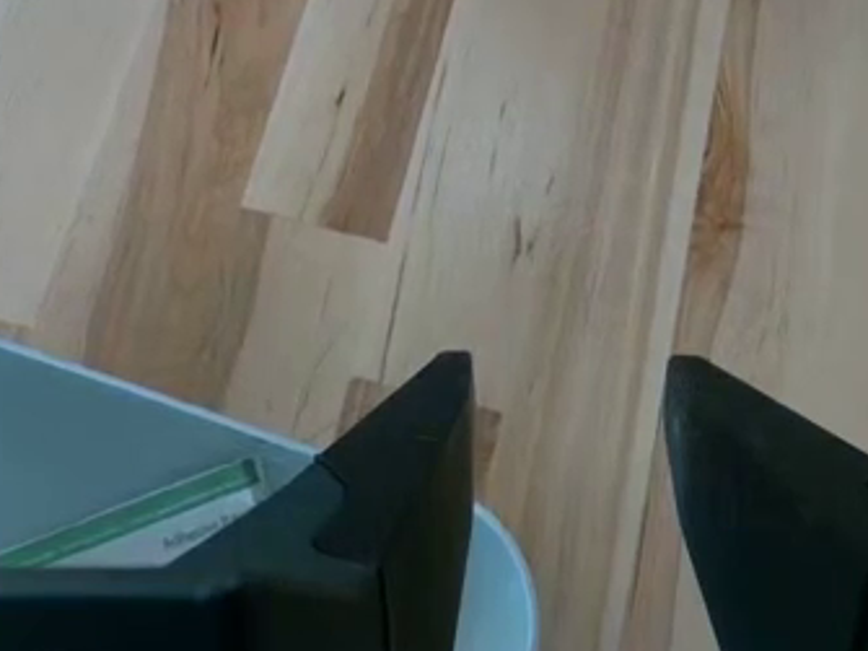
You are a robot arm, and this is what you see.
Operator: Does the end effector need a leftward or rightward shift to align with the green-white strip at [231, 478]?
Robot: For the green-white strip at [231, 478], it's left.
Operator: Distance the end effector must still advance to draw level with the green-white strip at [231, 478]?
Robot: About 91 mm.
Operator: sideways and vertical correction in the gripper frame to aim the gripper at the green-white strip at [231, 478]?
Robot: You'd move 83 mm to the left and 75 mm down.
